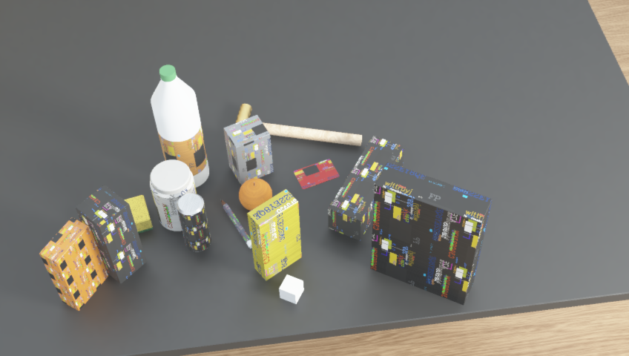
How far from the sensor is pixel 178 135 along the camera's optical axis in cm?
175.8

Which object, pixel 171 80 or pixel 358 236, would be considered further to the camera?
pixel 358 236

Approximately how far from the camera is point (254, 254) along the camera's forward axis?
5.650 ft

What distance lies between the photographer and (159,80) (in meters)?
2.098

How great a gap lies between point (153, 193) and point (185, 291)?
202mm

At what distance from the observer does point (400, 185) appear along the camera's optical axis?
1.543m

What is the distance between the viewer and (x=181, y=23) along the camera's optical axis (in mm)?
2220

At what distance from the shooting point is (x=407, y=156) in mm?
1937

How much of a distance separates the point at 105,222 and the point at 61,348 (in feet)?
0.873

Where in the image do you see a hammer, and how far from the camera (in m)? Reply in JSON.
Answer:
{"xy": [303, 131], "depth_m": 1.956}

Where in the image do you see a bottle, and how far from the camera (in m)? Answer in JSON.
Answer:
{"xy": [179, 124], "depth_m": 1.735}

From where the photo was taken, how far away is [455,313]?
5.561 ft

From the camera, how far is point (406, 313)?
1.697 m

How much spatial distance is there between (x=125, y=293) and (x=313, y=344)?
3.251ft

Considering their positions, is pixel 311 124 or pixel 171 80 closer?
pixel 171 80

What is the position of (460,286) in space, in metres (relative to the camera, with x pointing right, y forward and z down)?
(0.274, 1.660, 0.203)

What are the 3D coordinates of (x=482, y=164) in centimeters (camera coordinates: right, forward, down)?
(36.3, 191.9, -3.0)

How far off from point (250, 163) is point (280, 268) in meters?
0.244
